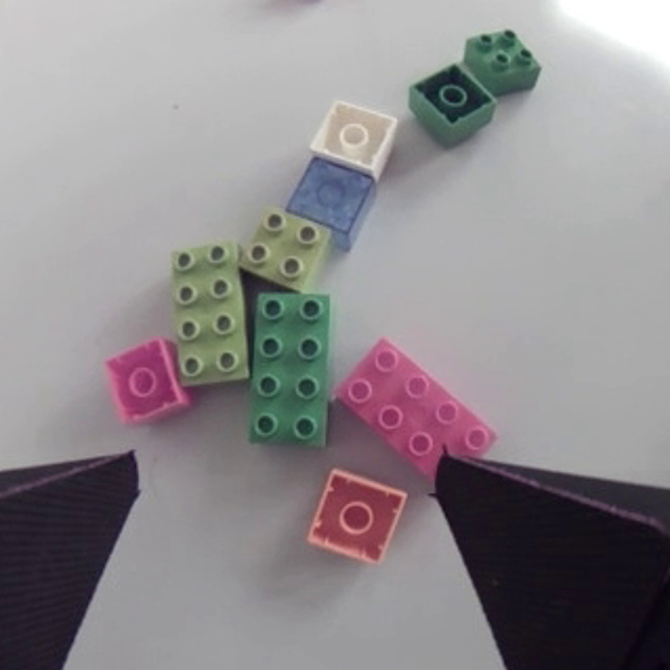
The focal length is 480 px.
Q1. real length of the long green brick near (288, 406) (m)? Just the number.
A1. 0.061

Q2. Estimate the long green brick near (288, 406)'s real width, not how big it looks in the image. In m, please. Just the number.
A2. 0.031

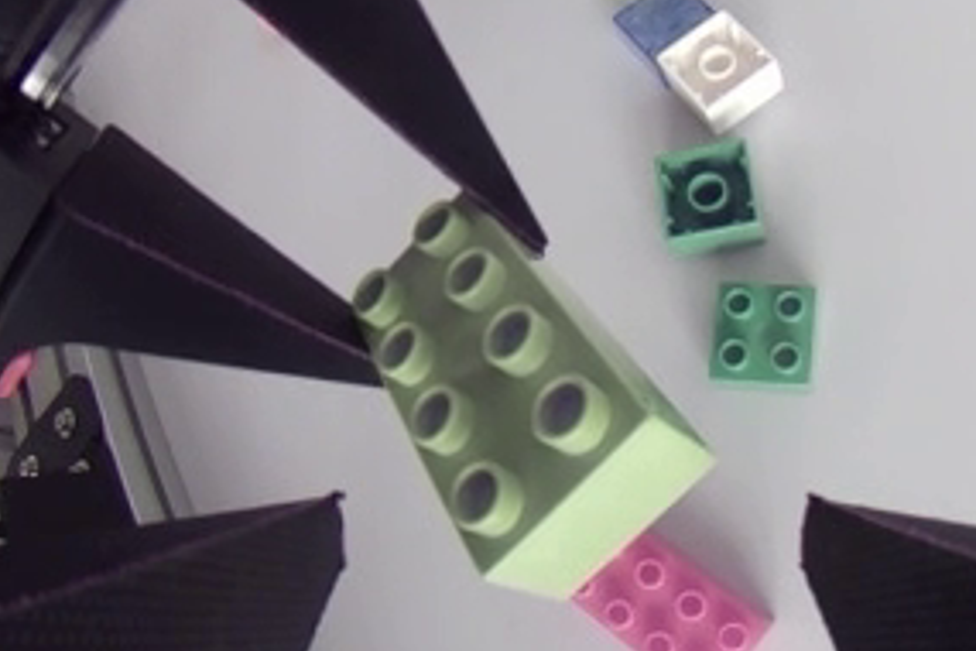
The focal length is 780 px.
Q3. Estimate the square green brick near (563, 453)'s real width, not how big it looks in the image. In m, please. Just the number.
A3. 0.031

